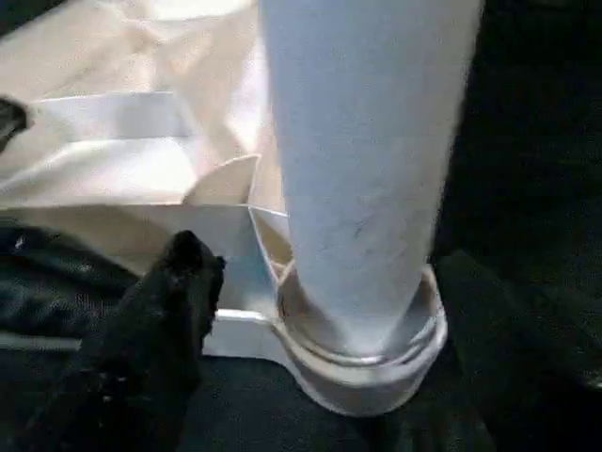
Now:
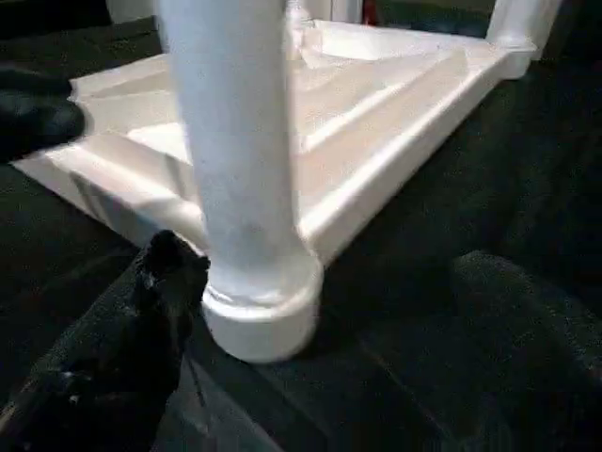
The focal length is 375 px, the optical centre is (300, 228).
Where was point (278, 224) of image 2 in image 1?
moved
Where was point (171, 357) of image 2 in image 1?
on the gripper
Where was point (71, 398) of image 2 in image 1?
on the gripper
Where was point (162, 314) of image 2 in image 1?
on the gripper
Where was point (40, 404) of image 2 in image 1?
on the gripper
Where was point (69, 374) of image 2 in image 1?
on the gripper
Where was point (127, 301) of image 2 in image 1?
on the gripper
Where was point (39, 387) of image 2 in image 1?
on the gripper
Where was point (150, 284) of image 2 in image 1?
on the gripper
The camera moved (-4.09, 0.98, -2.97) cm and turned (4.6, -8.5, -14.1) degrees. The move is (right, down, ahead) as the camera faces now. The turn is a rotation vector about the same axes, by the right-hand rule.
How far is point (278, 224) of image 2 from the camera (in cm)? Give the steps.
In image 1: it moved, so can't triangulate
Estimated depth ≈ 14.9 cm
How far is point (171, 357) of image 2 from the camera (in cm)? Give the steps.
In image 1: it moves with the camera, so can't triangulate
Estimated depth ≈ 7.4 cm
